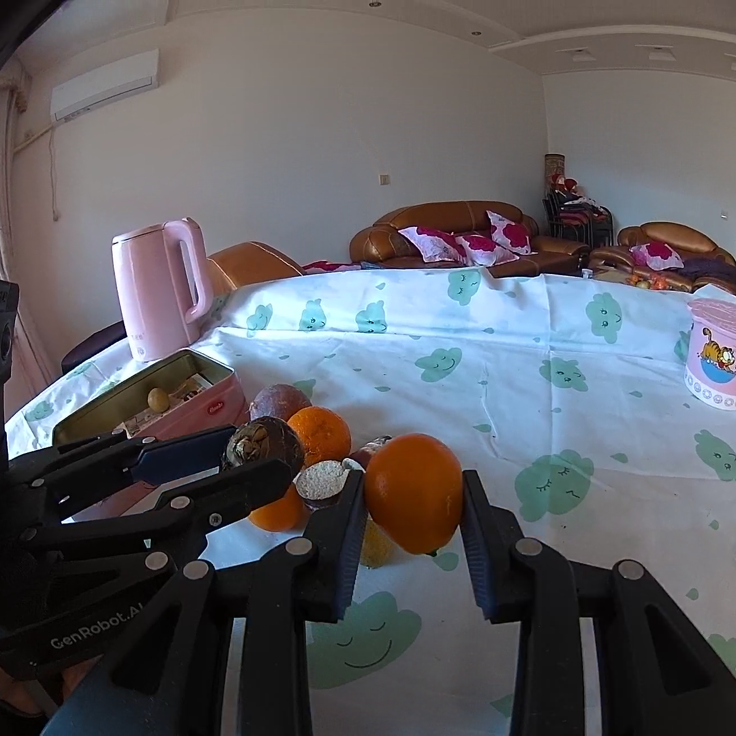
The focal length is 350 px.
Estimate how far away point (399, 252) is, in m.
2.326
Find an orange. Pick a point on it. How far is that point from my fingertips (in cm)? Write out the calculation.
Where the fingertips would meet: at (412, 485), depth ≈ 12.9 cm
Orange: at (413, 479), depth ≈ 10.4 cm
Forward = object depth - fingertip depth = 10.4 - 12.9 = -2.5 cm
Right of the fingertips ≈ 0.0 cm
Down from the fingertips ≈ -0.9 cm
Total distance = sqrt(forward^2 + right^2 + down^2) = sqrt((-2.5)^2 + 0.0^2 + (-0.9)^2) = 2.7 cm
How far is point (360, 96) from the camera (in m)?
2.038
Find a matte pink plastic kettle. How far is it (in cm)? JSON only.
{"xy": [161, 317], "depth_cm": 44.4}
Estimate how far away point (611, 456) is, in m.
0.214
